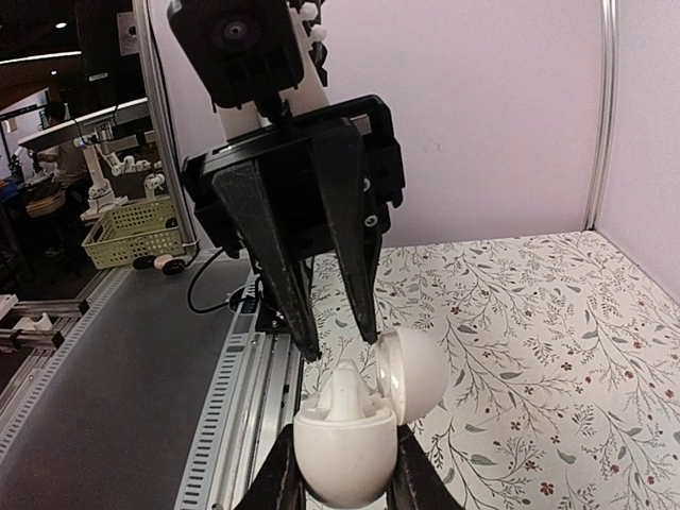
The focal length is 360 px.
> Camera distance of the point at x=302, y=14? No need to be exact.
Depth: 17 centimetres.
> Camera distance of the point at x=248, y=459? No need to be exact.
Depth: 37 centimetres.
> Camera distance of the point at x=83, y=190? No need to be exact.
Depth: 261 centimetres.
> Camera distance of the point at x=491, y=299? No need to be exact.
Depth: 59 centimetres.
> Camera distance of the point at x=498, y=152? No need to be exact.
Depth: 74 centimetres.
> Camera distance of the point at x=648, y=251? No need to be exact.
Depth: 59 centimetres.
